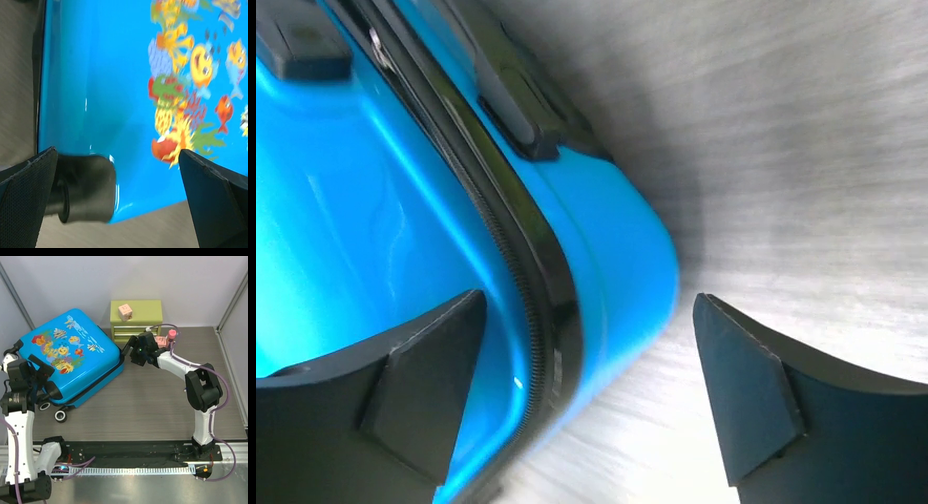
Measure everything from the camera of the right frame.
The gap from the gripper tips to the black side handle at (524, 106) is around 0.08 metres.
